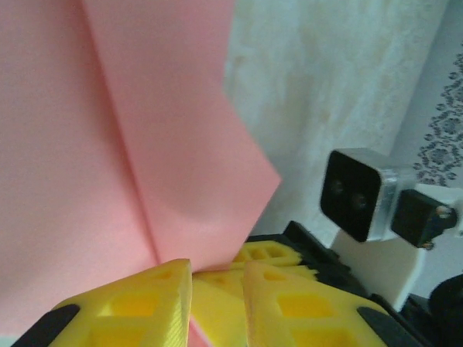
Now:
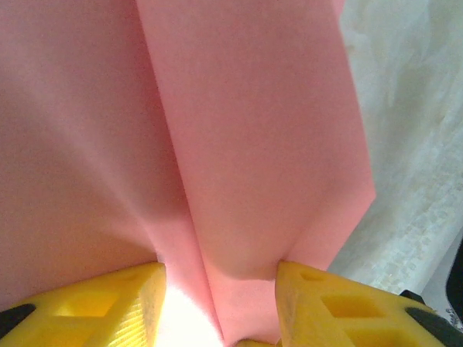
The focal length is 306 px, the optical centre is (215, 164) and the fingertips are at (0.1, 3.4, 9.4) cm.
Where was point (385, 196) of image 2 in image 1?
[291, 181]
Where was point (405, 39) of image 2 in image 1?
[285, 53]
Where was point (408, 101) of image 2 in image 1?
[297, 101]
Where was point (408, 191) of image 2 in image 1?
[311, 177]
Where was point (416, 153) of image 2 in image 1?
[312, 144]
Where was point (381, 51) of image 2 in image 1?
[267, 61]
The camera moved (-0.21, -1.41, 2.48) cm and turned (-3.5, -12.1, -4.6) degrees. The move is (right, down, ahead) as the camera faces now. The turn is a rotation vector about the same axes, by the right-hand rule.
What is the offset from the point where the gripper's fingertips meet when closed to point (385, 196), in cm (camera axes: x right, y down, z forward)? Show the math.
Match in image 1: (291, 181)
Lens distortion: small
With the camera's turn undone = (291, 181) rotated by (3.5, 12.1, 4.6) degrees = (363, 172)
Shift in y = 172 − 196 = -24 px
Pixels from centre = 172 − 164 = 8 px
Depth = (focal length × move down − pixels from centre × move ahead) ÷ shift = (306 × (-1.41) − 8 × 2.48) ÷ (-24) = (-431.46 − 19.84) ÷ (-24) = -451.3 ÷ (-24) = 18.8 cm
Right of the camera = (x − centre x) × depth ÷ focal length = (385 − 215) × 18.8 ÷ 306 = 10.4 cm
Down from the camera = (y − centre y) × depth ÷ focal length = (196 − 164) × 18.8 ÷ 306 = 2.0 cm
From the fingertips = (right, down, depth) − fingertips = (10.4, 2.0, 18.8) − (0.1, 3.4, 9.4) = (10.3, -1.4, 9.4) cm
If I closed now, would that point be between the fingertips? no
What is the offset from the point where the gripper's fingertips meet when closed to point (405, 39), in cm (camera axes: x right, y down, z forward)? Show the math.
Match in image 1: (285, 53)
Lens distortion: small, but the point shifts too little to triangulate reliably
Estimated depth ≈ 12.3 cm
Right of the camera ≈ 7.8 cm
Down from the camera ≈ -5.1 cm
From the fingertips = (right, down, depth) − fingertips = (7.8, -5.1, 12.3) − (0.1, 3.4, 9.4) = (7.7, -8.5, 2.9) cm
If I closed now, would that point be between the fingertips? no
